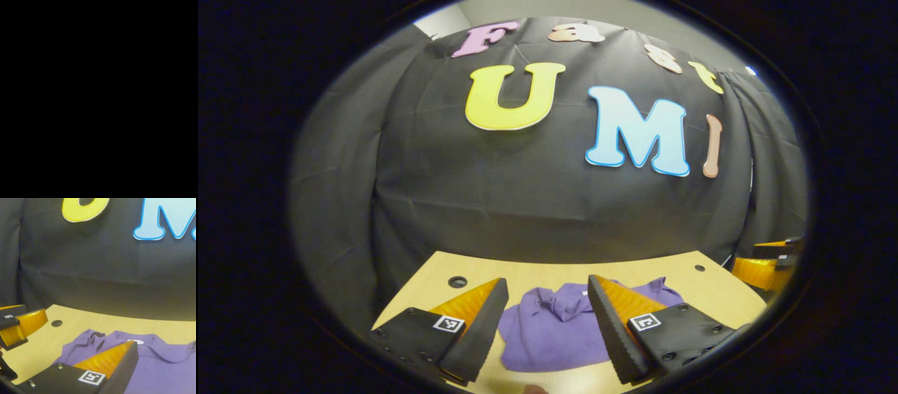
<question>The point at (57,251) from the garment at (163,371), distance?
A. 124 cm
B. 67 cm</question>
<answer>B.</answer>
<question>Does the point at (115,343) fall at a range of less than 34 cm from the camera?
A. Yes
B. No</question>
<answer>B.</answer>
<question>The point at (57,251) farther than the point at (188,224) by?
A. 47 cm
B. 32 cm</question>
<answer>B.</answer>
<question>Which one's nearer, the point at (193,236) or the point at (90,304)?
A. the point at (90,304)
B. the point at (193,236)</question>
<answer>B.</answer>
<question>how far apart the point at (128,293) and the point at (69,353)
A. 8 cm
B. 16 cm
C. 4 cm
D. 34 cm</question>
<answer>D.</answer>
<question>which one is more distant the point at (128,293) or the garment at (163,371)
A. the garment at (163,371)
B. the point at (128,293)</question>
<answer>B.</answer>
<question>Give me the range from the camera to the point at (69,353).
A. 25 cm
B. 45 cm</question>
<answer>B.</answer>
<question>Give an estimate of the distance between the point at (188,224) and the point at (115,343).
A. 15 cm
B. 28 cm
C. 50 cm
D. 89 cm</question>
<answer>C.</answer>
